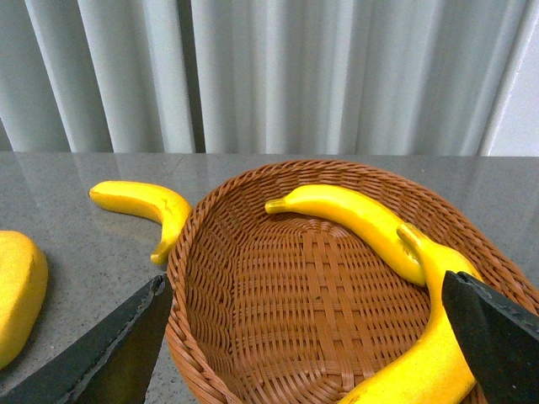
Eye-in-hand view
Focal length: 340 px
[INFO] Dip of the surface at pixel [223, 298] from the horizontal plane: 45°
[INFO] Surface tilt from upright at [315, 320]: 89°
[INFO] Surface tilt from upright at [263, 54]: 3°
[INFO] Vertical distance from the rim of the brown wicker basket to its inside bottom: 2 inches
